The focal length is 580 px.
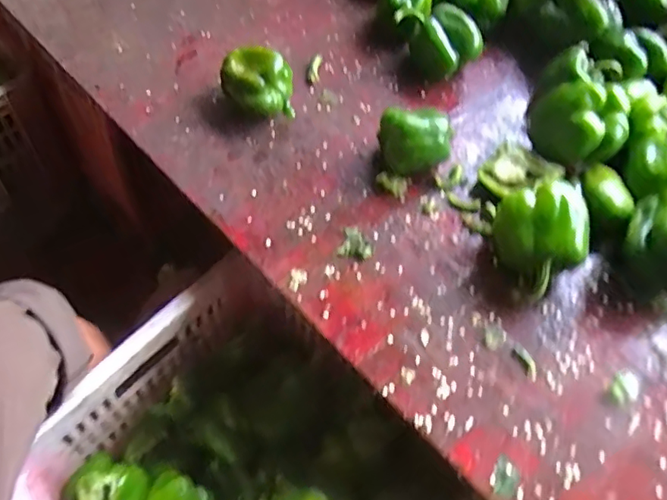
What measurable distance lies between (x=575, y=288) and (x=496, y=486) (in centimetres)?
21.2

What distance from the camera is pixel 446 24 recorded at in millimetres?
717

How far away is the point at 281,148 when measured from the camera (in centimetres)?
66.1

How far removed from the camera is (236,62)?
0.67 meters

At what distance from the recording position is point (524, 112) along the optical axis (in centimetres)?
73.9

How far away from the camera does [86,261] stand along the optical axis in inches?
39.32

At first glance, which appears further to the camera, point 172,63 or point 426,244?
point 172,63

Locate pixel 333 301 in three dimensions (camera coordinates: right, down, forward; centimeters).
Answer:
(-0.1, 4.9, 55.4)

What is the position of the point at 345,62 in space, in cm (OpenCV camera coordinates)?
(1.5, -24.0, 74.5)

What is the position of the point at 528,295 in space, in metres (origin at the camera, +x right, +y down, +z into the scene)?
(0.180, 0.042, 0.552)

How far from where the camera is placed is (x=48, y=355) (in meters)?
0.49

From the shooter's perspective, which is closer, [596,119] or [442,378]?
[442,378]

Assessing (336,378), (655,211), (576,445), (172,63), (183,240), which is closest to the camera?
(576,445)

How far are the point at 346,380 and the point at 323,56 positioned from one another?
40.7cm

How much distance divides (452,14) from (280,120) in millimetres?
248

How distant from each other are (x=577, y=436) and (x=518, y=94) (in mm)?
434

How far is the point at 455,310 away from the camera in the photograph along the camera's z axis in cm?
55.9

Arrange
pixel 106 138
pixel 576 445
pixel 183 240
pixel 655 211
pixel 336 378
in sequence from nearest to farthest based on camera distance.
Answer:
pixel 576 445 → pixel 655 211 → pixel 336 378 → pixel 106 138 → pixel 183 240

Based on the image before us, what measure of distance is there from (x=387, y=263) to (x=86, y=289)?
664 mm

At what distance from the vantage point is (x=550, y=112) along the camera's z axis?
2.150ft

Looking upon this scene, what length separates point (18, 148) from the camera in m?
0.88

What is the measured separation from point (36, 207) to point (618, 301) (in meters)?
0.85

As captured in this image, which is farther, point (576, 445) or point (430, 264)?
point (430, 264)
